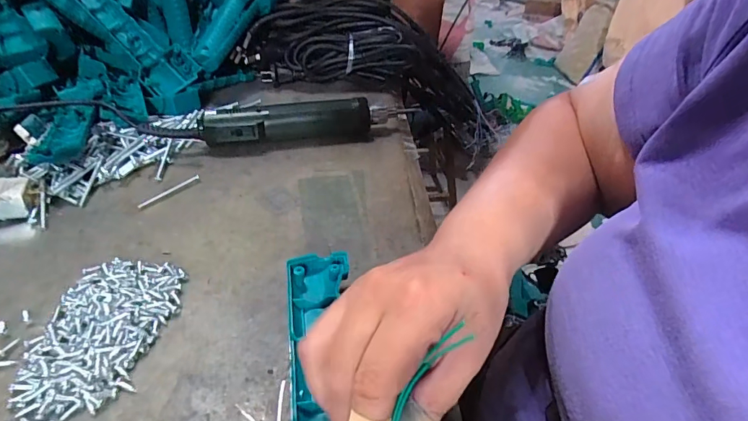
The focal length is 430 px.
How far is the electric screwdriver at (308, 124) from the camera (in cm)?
47.8
